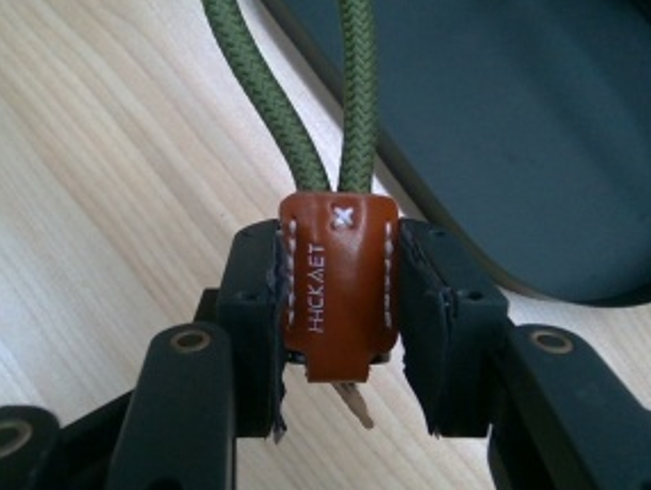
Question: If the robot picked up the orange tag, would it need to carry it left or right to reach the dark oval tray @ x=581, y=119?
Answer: right

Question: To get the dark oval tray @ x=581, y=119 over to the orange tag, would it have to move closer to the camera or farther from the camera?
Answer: closer

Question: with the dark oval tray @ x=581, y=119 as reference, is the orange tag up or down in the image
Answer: down

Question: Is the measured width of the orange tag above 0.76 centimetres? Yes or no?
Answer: yes

